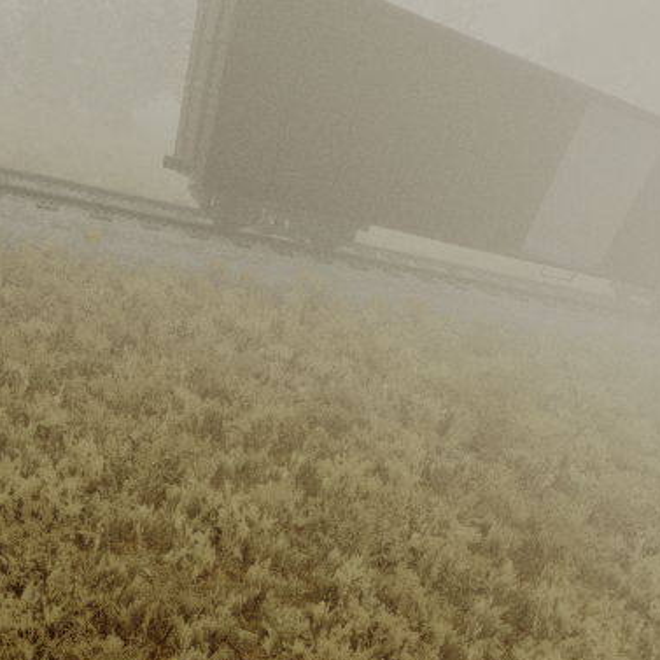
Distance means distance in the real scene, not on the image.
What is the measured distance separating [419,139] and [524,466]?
7511mm

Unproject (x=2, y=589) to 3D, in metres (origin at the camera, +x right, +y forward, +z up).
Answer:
(-2.24, 3.41, -1.76)

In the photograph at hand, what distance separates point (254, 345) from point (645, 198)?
11.9 meters

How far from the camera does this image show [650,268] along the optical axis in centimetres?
1668

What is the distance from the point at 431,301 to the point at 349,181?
3.44 meters

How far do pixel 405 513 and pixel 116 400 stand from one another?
3.26m

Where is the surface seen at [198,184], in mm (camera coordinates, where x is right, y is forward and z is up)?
(-2863, 12427, 3024)

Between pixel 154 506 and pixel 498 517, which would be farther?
pixel 498 517

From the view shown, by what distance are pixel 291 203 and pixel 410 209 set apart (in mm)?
2762

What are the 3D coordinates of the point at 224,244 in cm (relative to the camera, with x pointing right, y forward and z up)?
(-229, 1227, 176)

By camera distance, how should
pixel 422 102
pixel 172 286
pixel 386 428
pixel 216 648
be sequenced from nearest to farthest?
pixel 216 648
pixel 386 428
pixel 172 286
pixel 422 102

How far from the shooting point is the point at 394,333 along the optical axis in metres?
11.0

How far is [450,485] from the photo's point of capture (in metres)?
6.96

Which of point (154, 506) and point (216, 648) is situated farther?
point (154, 506)

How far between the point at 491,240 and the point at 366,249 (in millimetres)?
3322

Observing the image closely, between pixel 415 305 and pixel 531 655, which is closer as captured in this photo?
pixel 531 655

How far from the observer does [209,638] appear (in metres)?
3.66

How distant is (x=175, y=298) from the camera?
923 cm

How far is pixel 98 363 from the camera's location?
6.91 metres

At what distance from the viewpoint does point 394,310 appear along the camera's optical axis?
1226 centimetres

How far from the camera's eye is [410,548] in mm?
5381

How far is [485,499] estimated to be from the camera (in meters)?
6.40

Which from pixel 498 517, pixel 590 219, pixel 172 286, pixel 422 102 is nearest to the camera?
pixel 498 517
